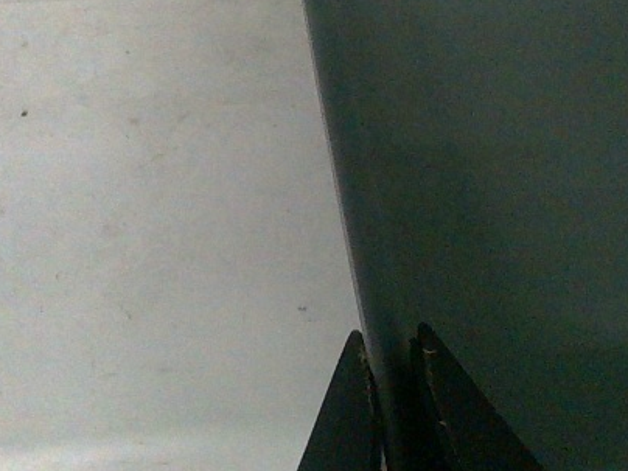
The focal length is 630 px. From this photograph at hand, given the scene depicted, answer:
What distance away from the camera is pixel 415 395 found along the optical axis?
0.09 metres

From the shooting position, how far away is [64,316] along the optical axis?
20.5cm

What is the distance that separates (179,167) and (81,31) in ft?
0.31

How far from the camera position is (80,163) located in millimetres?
240

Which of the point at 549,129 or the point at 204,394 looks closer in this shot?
the point at 549,129

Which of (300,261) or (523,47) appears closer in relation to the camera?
(523,47)

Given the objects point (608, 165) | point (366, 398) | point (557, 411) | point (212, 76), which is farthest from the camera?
point (212, 76)

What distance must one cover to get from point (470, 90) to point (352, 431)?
9.0 cm

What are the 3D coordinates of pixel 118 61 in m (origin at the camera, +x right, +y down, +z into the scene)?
(-0.085, -0.076, 0.272)

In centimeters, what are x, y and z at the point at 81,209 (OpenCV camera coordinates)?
(-8.4, -1.0, 22.9)

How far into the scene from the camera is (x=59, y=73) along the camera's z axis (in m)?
0.27

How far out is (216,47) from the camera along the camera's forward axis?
277 mm

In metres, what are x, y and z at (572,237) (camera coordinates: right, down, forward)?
(0.049, 0.000, 0.118)

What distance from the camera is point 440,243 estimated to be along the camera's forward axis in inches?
4.61

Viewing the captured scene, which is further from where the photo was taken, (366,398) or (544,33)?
(544,33)

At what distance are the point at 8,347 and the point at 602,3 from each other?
199 millimetres

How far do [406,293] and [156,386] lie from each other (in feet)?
0.36

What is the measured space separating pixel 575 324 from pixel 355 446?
5.5 cm

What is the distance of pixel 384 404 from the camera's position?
0.09 meters

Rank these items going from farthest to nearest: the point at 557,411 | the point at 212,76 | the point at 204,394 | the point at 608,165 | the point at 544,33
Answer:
the point at 212,76
the point at 204,394
the point at 544,33
the point at 608,165
the point at 557,411

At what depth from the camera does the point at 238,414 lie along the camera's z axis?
0.19m

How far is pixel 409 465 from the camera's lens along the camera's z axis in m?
0.09

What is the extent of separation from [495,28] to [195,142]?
0.13 meters
